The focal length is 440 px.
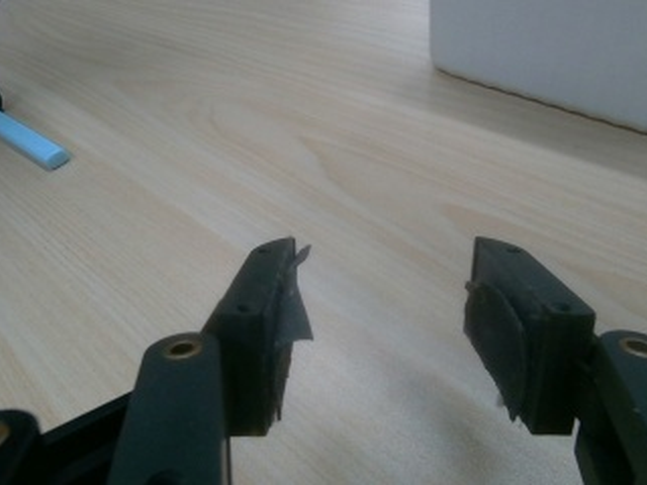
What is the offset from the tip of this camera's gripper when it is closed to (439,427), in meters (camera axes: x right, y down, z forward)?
(0.018, 0.045, 0.010)

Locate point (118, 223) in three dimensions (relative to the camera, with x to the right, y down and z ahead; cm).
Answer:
(-9.2, -0.9, 20.1)

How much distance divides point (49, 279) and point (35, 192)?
67 mm

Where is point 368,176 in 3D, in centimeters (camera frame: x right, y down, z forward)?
(2.1, -3.0, 19.7)

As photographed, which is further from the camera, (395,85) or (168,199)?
(395,85)

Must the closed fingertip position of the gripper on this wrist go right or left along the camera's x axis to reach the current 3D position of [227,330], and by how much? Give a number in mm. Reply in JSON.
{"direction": "left", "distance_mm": 30}

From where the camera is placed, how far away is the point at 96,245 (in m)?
0.19

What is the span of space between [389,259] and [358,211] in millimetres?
30

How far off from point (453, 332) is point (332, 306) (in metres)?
0.04

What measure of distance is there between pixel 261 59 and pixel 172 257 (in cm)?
17.0

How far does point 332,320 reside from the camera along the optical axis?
0.493 feet

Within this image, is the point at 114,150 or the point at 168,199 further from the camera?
the point at 114,150

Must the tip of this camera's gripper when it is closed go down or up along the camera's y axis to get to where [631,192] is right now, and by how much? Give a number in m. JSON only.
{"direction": "up", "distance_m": 0.026}

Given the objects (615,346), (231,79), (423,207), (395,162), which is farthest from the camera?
(231,79)

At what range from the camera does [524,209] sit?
6.69 inches

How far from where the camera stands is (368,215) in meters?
0.18

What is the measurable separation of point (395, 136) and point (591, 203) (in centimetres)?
9.2

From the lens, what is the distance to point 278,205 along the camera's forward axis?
0.635ft

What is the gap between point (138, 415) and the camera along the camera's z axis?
55mm

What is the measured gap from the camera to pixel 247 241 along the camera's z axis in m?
0.18

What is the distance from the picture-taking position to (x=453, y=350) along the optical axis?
0.445ft

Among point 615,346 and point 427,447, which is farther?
point 427,447

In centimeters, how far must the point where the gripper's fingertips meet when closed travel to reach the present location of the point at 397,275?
4.9

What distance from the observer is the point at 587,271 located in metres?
0.15

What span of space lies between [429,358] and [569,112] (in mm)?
150

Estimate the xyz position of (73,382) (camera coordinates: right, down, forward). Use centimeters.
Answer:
(-8.3, 4.7, 15.0)

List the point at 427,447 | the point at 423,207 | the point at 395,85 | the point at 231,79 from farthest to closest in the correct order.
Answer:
the point at 231,79
the point at 395,85
the point at 423,207
the point at 427,447
